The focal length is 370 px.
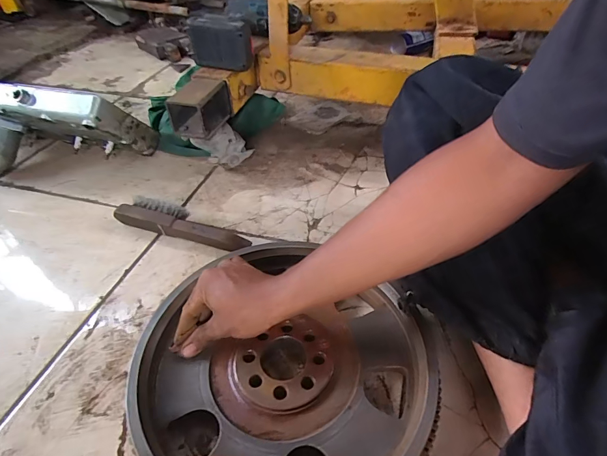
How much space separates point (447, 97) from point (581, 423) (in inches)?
12.15

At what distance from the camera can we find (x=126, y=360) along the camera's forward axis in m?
0.439

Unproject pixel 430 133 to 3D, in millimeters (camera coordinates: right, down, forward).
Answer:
(138, -103, 401)

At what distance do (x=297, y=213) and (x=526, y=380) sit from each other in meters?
0.400

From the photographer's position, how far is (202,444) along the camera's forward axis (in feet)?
1.233

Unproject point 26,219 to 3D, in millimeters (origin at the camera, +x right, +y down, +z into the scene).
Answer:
(-465, -14, 622)

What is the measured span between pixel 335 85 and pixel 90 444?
2.121 feet

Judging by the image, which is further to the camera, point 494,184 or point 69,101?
point 69,101

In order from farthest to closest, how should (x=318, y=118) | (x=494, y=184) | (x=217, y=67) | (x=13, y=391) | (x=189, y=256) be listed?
(x=318, y=118) → (x=217, y=67) → (x=189, y=256) → (x=13, y=391) → (x=494, y=184)

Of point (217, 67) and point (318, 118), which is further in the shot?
point (318, 118)

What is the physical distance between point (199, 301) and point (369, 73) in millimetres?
490

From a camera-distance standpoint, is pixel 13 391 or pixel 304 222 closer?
pixel 13 391

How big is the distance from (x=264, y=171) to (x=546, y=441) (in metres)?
0.590

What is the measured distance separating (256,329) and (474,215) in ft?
0.769

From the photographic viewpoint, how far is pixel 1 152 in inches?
26.86

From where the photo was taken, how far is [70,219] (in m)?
0.621

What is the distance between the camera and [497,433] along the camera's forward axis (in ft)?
1.241

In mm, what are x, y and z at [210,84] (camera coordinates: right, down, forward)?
(-161, -247, 638)

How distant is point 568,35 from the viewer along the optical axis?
0.238 meters

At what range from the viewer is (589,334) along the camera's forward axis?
30.1 centimetres

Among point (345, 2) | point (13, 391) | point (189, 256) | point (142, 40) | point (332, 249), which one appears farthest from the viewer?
point (142, 40)

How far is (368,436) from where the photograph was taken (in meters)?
0.352

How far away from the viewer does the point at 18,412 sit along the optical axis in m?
0.397
